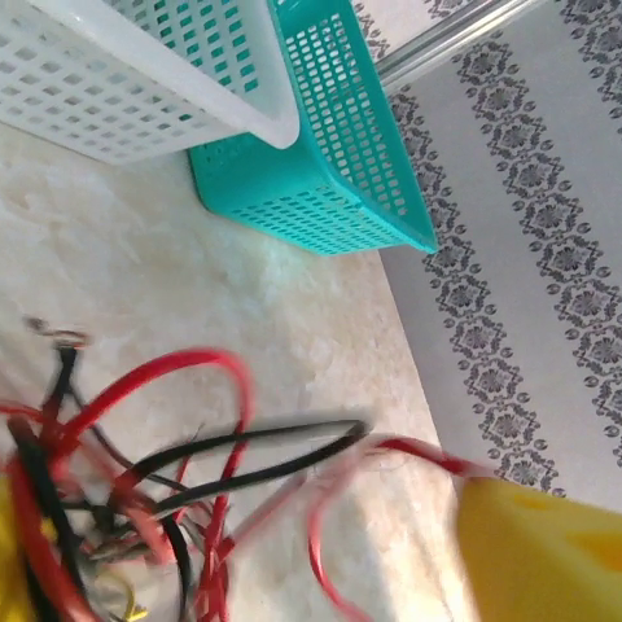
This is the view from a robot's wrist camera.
**With x increasing rightward, is the step dx from the white basket located at column 118, row 80 to the image centre positive?**
yes

**After a left-right mirror of this image, would the white basket located at column 118, row 80 sit in the left or right half?**
right

